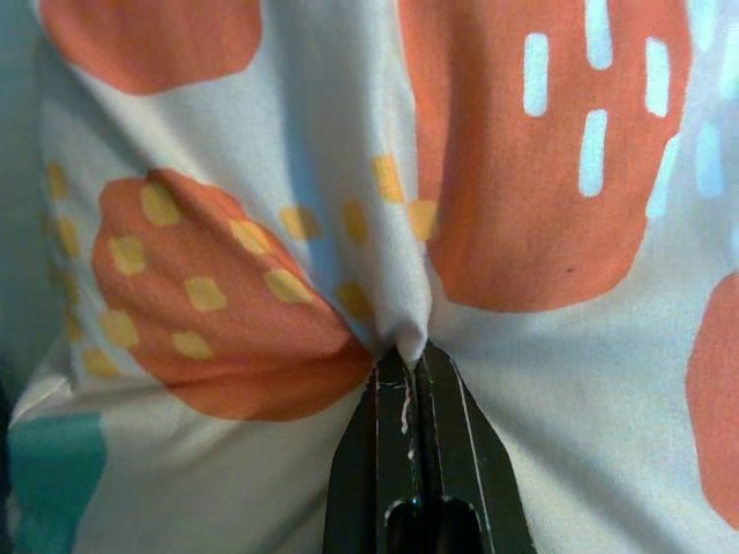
| the point at (491, 262) depth from viewpoint | 90 millimeters |
| measured distance the point at (163, 109) to the point at (244, 279) | 37 millimeters |
| the point at (244, 279) range from camera | 97 millimeters |
| the point at (163, 109) distance from viewpoint | 92 millimeters |
| the point at (646, 261) camera distance | 93 millimeters |
